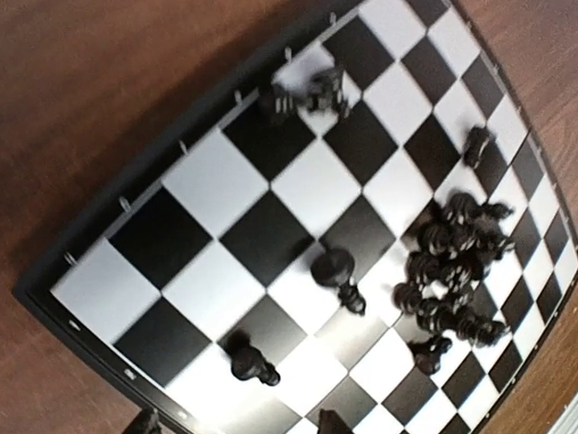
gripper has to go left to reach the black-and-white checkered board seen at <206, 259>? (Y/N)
Y
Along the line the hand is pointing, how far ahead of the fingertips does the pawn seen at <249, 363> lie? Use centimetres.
~6.1 cm
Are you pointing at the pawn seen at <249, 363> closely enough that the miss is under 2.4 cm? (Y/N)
N
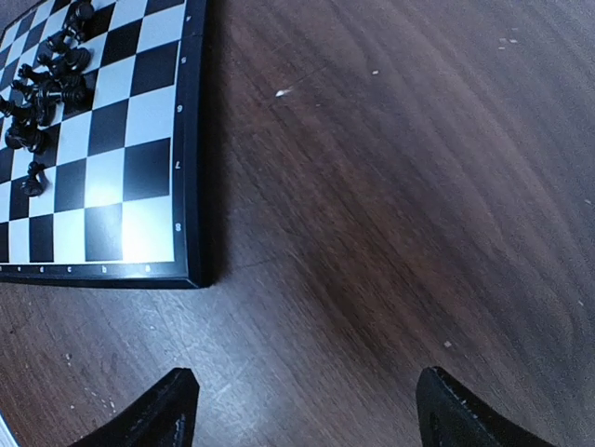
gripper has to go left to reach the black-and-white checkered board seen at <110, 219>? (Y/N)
Y
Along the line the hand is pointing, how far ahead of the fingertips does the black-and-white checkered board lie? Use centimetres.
~7.8 cm
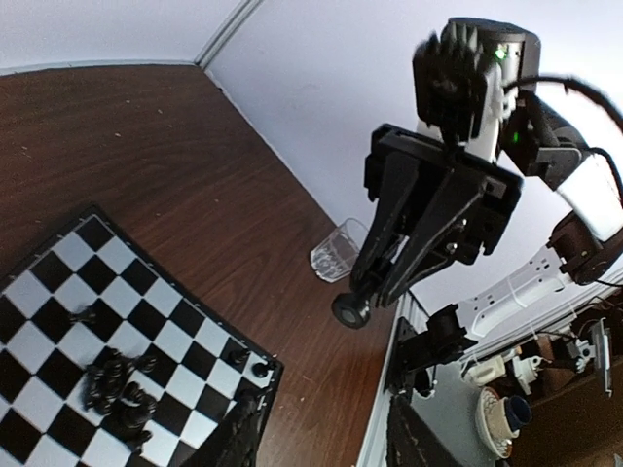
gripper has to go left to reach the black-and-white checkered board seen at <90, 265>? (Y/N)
Y
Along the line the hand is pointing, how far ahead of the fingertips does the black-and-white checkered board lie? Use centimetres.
~15.6 cm
